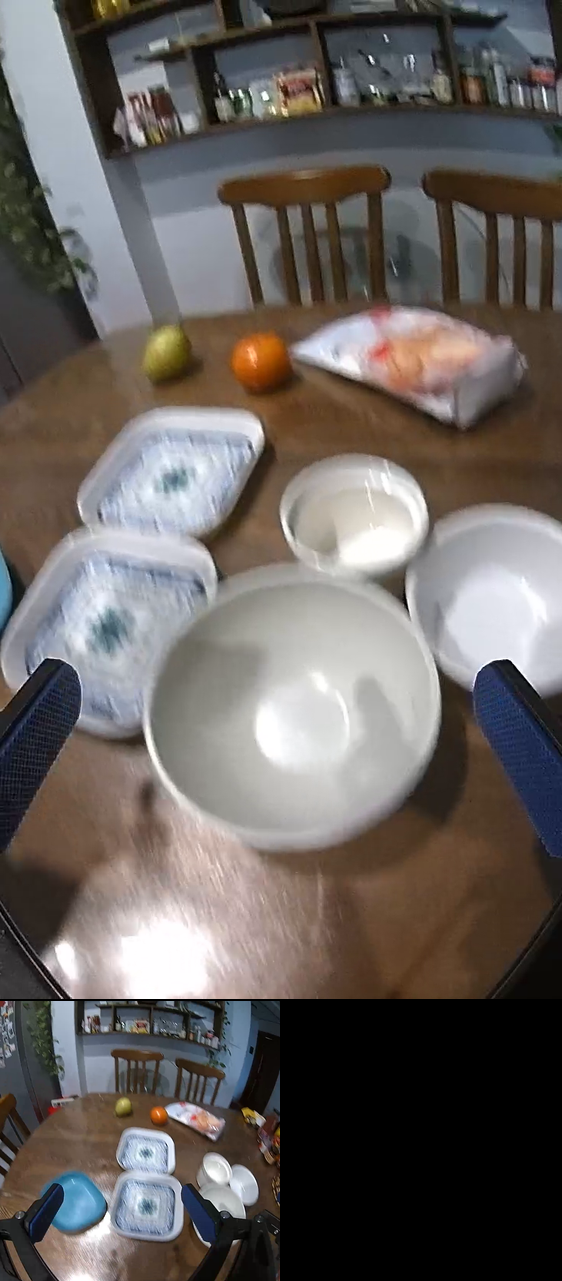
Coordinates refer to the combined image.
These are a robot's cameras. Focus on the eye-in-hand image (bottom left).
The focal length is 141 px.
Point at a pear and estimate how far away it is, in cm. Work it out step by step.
Position in the image: (123, 1106)
Edge pixels: (121, 1097), (125, 1117)
Span in the image = √((125 - 121)² + (1117 - 1097)²) = 20 px
True span ≈ 7.2 cm
Distance = focal length · true span / span in the image = 141 · 7.2 / 20 = 50.8 cm
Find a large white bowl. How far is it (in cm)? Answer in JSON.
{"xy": [226, 1201], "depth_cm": 23.9}
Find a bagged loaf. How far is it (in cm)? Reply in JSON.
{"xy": [197, 1120], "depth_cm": 43.4}
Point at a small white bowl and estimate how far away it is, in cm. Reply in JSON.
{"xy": [215, 1170], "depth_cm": 30.4}
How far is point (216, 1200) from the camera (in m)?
0.250
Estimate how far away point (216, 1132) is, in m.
0.390
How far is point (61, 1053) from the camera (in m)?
1.009
